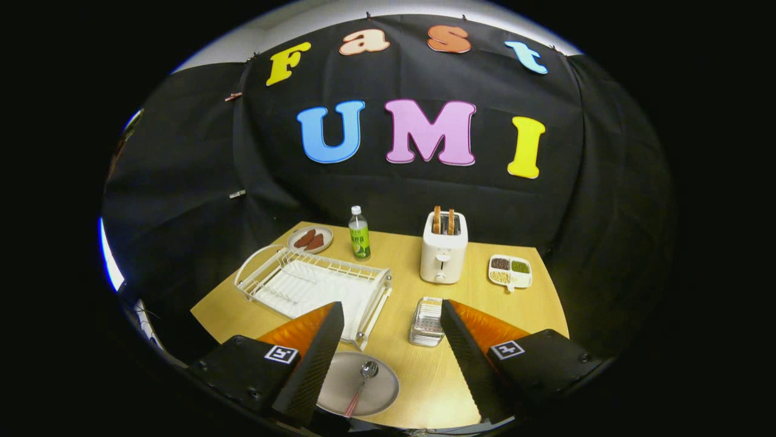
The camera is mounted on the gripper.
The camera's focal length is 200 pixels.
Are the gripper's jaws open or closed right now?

Open

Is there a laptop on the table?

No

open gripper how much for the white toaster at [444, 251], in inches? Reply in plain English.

The true width of the white toaster at [444, 251] is 4.6 inches.

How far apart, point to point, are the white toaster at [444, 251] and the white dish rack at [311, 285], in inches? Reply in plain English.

Measured in 3D, the distance from the white toaster at [444, 251] to the white dish rack at [311, 285] is 15.6 inches.

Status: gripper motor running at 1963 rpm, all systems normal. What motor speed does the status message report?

1963 rpm

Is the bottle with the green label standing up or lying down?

The bottle is standing upright.

